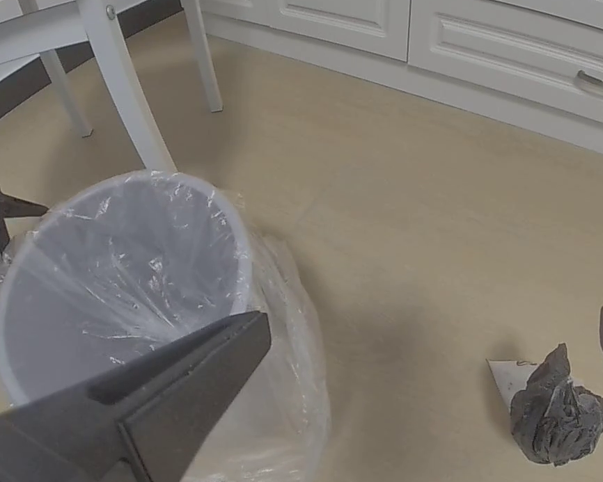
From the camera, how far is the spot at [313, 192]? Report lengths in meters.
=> That's 0.624 m.
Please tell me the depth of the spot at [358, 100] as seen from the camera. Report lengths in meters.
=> The camera is 0.762 m from the spot at [358, 100].
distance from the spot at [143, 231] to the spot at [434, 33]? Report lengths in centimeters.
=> I get 59.6 cm.
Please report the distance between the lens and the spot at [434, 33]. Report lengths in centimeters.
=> It's roughly 58.3 cm from the lens.
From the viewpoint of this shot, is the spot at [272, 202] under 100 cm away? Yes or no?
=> yes
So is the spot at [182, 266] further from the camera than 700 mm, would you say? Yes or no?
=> no
